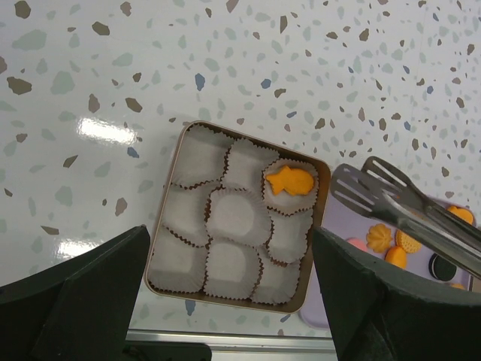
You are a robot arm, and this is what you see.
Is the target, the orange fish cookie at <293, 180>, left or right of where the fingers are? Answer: Aligning the TCP with the orange fish cookie at <293, 180> requires a shift to the right.
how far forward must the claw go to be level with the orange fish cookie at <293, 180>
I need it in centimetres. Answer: Along where the gripper points, the separation between its tips and the orange fish cookie at <293, 180> is 17.1 centimetres.
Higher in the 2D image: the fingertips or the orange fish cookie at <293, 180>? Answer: The orange fish cookie at <293, 180> is higher in the 2D image.
